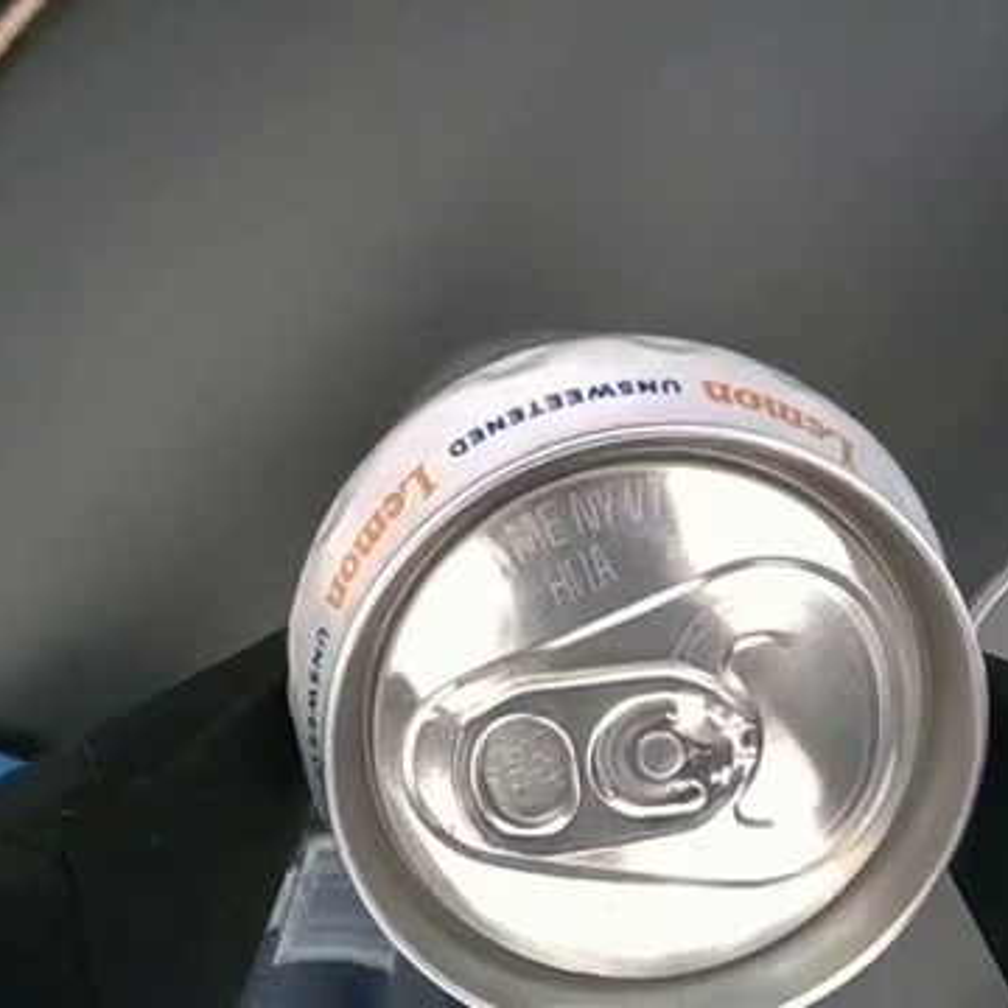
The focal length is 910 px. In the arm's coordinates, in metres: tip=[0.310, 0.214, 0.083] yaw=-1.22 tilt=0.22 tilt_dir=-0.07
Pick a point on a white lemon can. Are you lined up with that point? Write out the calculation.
White lemon can: pixel (631, 732)
Where the gripper would land: (623, 671)
Offset right in the image ≈ -0.004 m
Offset up in the image ≈ 0.004 m
Image right, in the arm's axes = (cos(yaw), sin(yaw)) = (cos(-1.22), sin(-1.22)) = (0.344, -0.939)
Image up, in the arm's axes = (-sin(yaw), cos(yaw)) = (0.939, 0.344)
Move = offset right * image right + offset up * image up = -0.004 * (0.344, -0.939) + 0.004 * (0.939, 0.344) = (0.002, 0.005) m
Goal = tip + move = (0.310, 0.214) + (0.002, 0.005) = (0.312, 0.219) m
Length of the move = sqrt(0.002^2 + 0.005^2) = 0.005 m
Lined up (within 0.02 m)? 0.005 < 0.02, so yes
